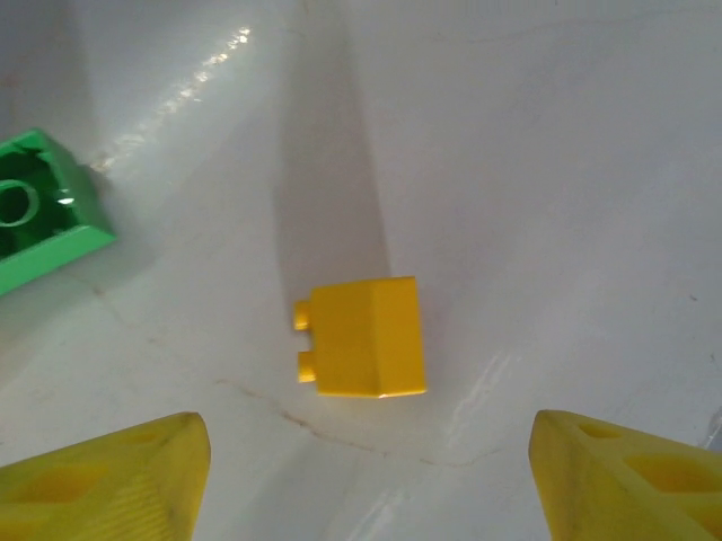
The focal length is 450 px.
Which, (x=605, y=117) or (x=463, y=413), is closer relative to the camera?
(x=463, y=413)

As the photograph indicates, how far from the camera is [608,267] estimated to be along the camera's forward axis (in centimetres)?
16.4

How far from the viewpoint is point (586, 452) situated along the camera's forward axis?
2.84 inches

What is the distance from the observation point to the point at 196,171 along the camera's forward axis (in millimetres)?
149

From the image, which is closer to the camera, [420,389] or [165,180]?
[420,389]

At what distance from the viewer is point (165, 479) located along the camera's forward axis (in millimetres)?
77

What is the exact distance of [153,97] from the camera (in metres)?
0.15

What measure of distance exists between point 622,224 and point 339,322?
118 millimetres

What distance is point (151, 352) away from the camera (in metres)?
0.14

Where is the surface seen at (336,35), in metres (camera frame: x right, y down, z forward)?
(-0.009, -0.086, 0.161)

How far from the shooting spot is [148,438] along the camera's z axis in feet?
0.26

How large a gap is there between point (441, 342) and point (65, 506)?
4.54 inches

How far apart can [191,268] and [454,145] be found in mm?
102

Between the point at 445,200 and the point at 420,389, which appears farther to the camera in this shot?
the point at 445,200

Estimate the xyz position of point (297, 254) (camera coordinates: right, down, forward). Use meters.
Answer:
(-0.022, -0.005, 0.150)

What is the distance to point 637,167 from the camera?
17.1cm

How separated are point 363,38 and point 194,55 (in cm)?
6.1

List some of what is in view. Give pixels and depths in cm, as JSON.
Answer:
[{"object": "white table", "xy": [542, 169], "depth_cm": 16.6}]
